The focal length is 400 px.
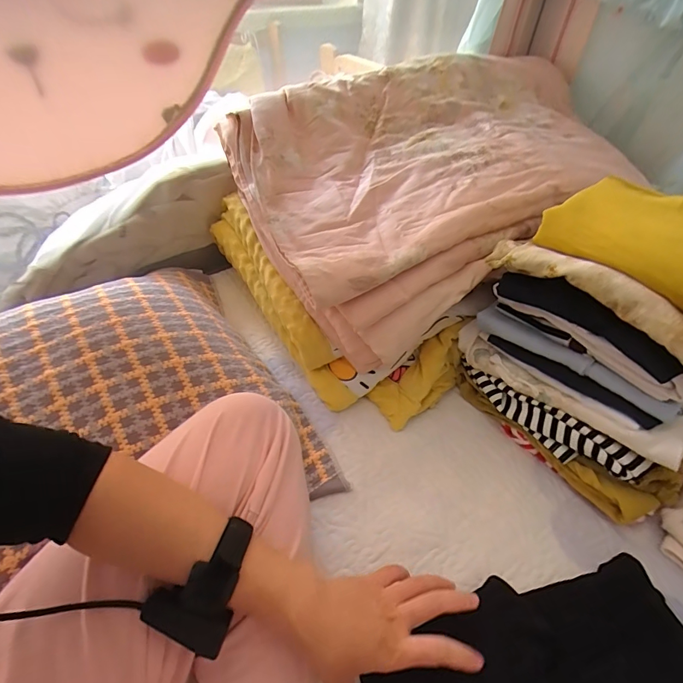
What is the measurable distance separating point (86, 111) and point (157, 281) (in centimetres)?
23.9

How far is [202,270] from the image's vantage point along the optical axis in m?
0.751

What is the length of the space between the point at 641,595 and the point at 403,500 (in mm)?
259

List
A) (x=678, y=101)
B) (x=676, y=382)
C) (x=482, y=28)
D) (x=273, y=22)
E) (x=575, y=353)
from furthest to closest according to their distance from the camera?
(x=273, y=22), (x=482, y=28), (x=678, y=101), (x=575, y=353), (x=676, y=382)

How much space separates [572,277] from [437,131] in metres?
0.392

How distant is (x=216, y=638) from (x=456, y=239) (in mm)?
491

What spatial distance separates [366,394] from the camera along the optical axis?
0.591 m

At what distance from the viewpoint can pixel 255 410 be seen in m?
0.428

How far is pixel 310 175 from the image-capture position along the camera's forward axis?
1.994ft

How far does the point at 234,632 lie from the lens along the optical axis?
0.343m

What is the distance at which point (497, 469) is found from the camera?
536 mm

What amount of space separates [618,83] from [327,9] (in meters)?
1.068

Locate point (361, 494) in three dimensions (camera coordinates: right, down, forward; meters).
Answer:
(0.025, 0.190, 0.502)

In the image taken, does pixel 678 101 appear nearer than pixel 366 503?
No

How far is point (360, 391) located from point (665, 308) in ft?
1.171

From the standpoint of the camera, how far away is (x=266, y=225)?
0.558m

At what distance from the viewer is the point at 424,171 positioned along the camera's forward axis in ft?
1.961

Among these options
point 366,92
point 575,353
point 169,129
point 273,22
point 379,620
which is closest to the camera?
point 379,620

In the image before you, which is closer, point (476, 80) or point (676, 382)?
point (676, 382)

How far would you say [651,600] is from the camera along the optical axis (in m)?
0.417

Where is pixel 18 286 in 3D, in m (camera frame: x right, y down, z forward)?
(-0.493, -0.084, 0.618)

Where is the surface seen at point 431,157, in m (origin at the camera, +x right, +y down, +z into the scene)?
(0.140, -0.285, 0.624)
